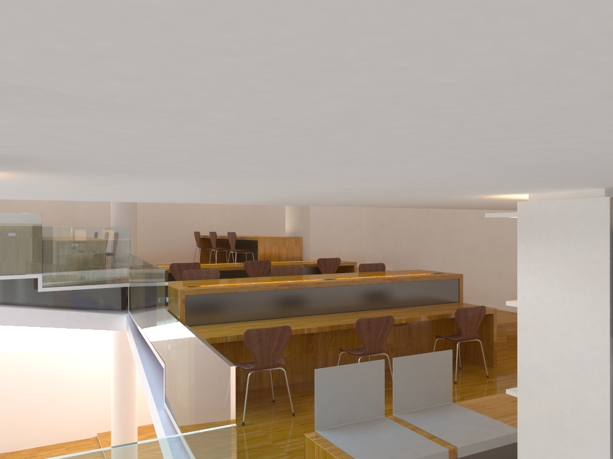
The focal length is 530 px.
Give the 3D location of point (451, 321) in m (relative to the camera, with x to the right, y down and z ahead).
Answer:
(1.58, 1.01, 5.79)

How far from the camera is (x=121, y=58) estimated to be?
1.27 feet

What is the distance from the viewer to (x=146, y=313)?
5.51 metres

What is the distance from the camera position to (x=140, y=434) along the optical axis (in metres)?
10.5

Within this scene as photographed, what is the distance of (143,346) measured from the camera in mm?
5968

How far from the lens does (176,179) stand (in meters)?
1.34

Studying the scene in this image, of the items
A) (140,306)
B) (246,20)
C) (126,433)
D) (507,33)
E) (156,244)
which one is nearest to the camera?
(246,20)

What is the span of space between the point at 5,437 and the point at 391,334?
323 inches

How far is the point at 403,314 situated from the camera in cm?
509

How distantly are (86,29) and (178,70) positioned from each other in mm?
94

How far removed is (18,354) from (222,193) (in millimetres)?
9759

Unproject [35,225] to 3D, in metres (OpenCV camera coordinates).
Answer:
(-3.40, -0.05, 6.65)

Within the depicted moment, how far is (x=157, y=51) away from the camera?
373 mm

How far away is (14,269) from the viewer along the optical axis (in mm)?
6528

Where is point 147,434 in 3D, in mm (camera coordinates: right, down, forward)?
(-3135, 4045, 10472)

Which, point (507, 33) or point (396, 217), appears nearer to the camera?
point (507, 33)

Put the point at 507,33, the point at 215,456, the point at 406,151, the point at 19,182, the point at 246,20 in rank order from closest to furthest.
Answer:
the point at 246,20, the point at 507,33, the point at 406,151, the point at 19,182, the point at 215,456

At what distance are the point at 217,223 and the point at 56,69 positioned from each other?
11.4 m

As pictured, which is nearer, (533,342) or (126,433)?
(533,342)

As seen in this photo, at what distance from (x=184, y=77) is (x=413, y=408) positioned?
10.0 ft

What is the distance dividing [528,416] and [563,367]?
0.81 ft

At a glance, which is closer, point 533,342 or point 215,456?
point 533,342

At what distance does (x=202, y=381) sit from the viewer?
3.11 meters
